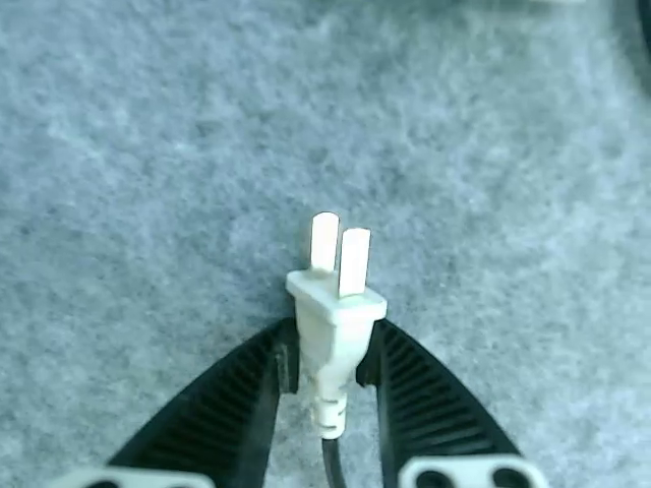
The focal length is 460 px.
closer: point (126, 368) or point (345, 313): Point (345, 313).
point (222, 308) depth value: 11.6 cm.
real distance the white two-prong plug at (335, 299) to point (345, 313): 0.4 cm.
